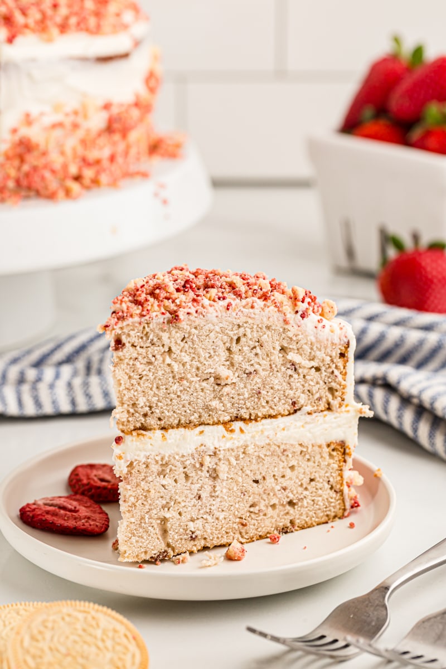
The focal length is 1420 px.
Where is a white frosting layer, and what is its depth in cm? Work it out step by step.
Position in the image: (249, 436)
Endpoints: (113, 444), (355, 432)
Span in the image = sqrt((355 - 113)**2 + (444 - 432)**2) = 242 px
Physical span ~ 9.3 cm
Depth = focal length * physical span / span in the image = 1420 * 9.3 / 242 = 54.6 cm
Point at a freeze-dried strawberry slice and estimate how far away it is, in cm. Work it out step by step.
Position in the image: (66, 515)
Endpoints: (19, 511), (109, 519)
Span in the image = sqrt((109 - 19)**2 + (519 - 511)**2) = 90 px
Physical span ~ 3.4 cm
Depth = focal length * physical span / span in the image = 1420 * 3.4 / 90 = 53.6 cm
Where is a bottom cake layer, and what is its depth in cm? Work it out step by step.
Position in the image: (231, 481)
Endpoints: (120, 507), (351, 455)
Span in the image = sqrt((351 - 120)**2 + (507 - 455)**2) = 237 px
Physical span ~ 9.1 cm
Depth = focal length * physical span / span in the image = 1420 * 9.1 / 237 = 54.5 cm
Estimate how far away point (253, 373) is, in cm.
54.1
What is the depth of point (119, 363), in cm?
52.8
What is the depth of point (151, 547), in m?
0.535
